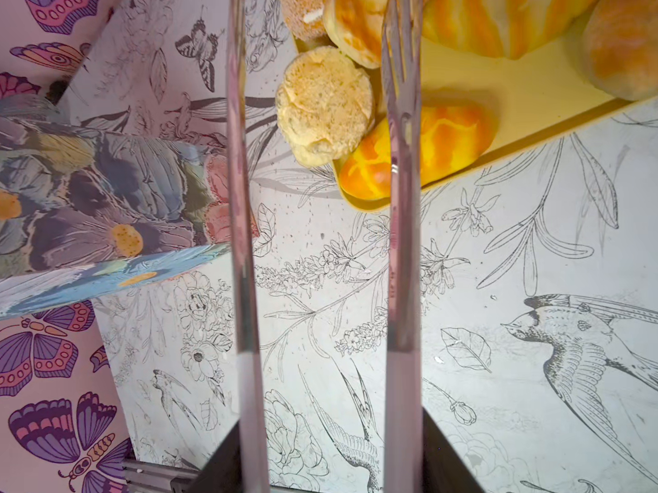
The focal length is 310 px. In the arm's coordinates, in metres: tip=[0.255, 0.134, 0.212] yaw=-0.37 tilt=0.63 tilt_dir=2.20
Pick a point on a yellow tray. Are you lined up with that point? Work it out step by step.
Yellow tray: at (520, 101)
Going straight down, the gripper lands at: (459, 282)
Gap right in the image: about 0.036 m
Gap up in the image: about 0.134 m
Image right, in the arm's axes = (cos(yaw), sin(yaw)) = (cos(-0.37), sin(-0.37)) = (0.932, -0.362)
Image up, in the arm's axes = (-sin(yaw), cos(yaw)) = (0.362, 0.932)
Move = gap right * image right + gap up * image up = 0.036 * (0.932, -0.362) + 0.134 * (0.362, 0.932) = (0.082, 0.112) m
Goal = tip + move = (0.255, 0.134) + (0.082, 0.112) = (0.337, 0.246) m
Length of the move = sqrt(0.082^2 + 0.112^2) = 0.139 m
Lined up (within 0.02 m)? 0.139 >= 0.02, so no
